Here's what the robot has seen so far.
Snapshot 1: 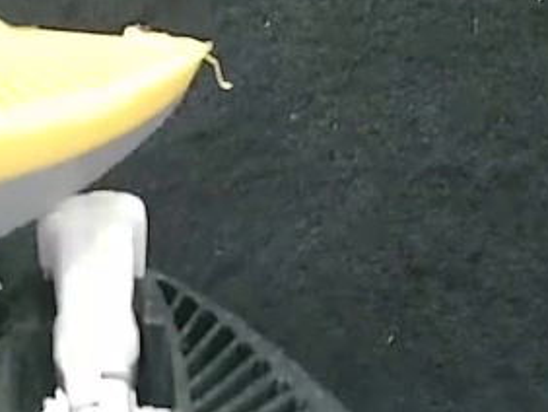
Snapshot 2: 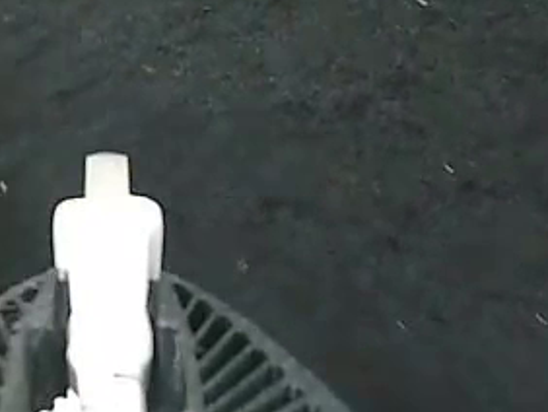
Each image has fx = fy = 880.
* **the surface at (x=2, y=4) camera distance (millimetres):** 219
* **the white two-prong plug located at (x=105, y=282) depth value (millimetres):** 124
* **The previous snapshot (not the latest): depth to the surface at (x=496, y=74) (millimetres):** 217
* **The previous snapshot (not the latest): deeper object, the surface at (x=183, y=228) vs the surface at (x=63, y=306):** surface at (x=183, y=228)
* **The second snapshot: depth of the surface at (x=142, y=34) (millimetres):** 219
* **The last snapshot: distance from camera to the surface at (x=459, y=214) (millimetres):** 211
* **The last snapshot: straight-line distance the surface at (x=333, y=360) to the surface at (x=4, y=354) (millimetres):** 103
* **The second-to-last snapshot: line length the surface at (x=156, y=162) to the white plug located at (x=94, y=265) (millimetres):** 86
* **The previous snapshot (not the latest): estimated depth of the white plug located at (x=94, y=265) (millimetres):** 119
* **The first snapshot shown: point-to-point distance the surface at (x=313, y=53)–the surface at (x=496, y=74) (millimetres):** 43
